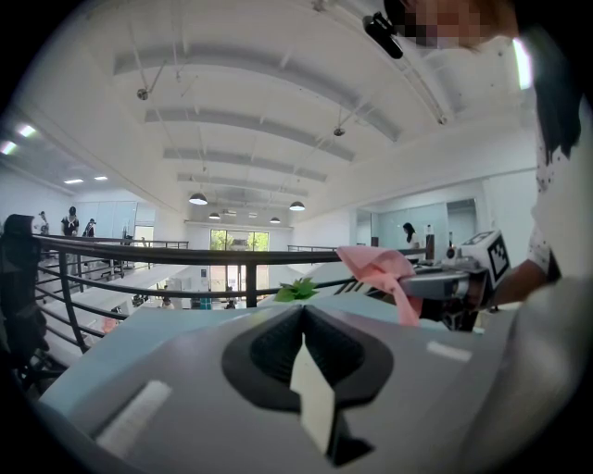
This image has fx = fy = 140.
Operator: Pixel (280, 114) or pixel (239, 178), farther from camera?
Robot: pixel (239, 178)
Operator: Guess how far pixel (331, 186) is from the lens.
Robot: about 16.4 feet
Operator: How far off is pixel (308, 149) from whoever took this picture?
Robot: about 12.1 feet
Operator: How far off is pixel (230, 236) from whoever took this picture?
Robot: about 18.4 feet
